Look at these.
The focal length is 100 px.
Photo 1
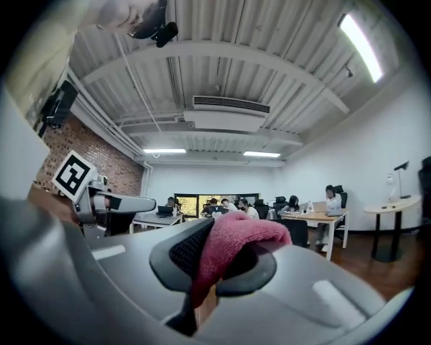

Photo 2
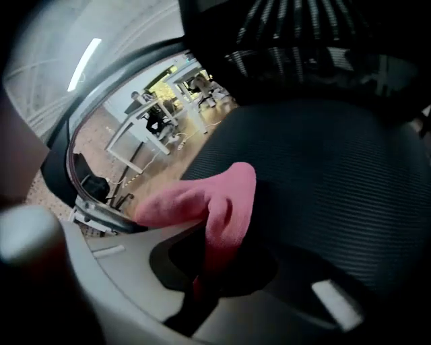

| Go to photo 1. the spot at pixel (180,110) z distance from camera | 1.85m. |
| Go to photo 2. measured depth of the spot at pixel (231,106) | 1.37m. |
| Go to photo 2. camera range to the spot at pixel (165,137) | 1.97m. |
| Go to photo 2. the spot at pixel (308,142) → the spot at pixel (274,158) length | 0.05m. |
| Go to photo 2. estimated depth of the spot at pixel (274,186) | 0.10m. |
